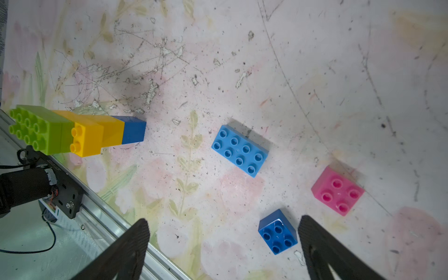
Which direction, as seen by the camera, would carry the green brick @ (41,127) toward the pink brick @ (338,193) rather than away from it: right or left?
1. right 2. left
1
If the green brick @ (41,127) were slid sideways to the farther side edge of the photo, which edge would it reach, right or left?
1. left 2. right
2
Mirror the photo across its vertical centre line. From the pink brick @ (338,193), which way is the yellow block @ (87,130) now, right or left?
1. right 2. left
1
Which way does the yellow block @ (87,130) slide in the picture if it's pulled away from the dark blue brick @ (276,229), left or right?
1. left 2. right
1
